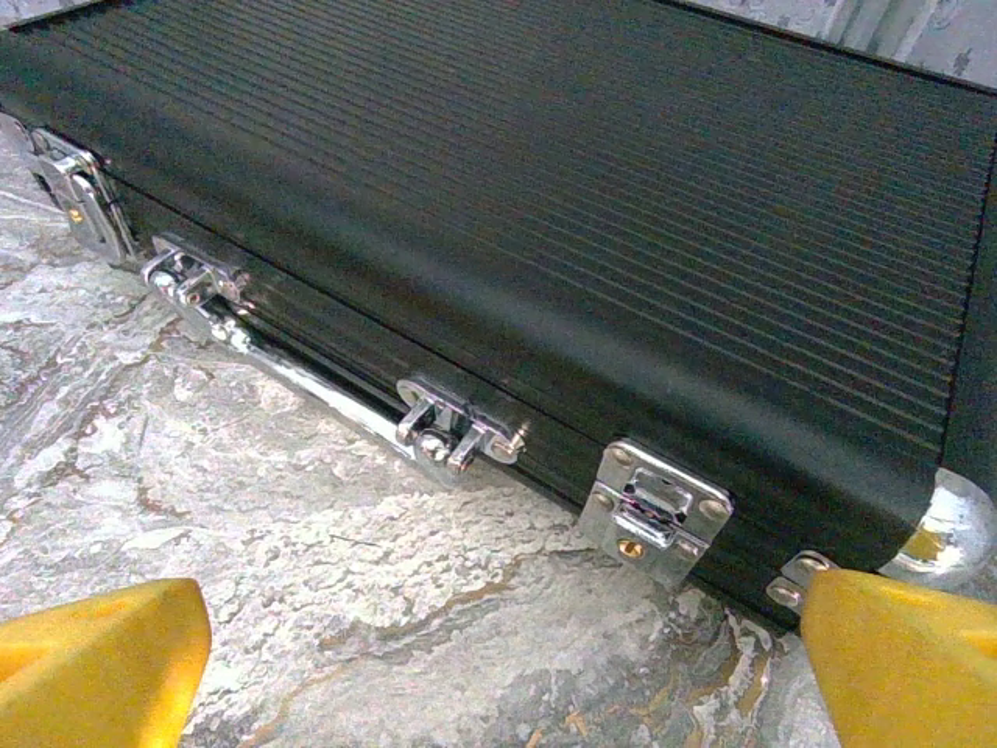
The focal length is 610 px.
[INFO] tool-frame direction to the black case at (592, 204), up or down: up
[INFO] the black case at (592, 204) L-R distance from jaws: 2.2 cm to the right
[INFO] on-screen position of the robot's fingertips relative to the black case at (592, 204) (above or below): below
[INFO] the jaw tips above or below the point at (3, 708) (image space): above
